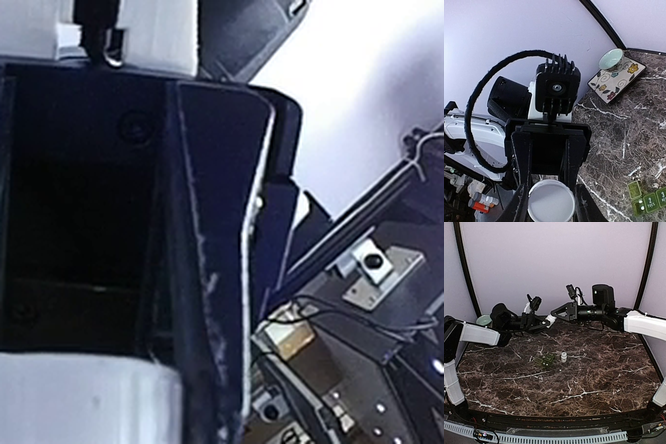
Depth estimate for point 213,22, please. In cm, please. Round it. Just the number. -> 21
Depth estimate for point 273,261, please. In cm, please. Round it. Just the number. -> 17
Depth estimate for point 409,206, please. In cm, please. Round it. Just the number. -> 96
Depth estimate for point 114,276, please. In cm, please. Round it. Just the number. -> 15
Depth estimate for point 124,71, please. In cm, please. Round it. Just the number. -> 13
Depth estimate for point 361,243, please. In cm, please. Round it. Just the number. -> 95
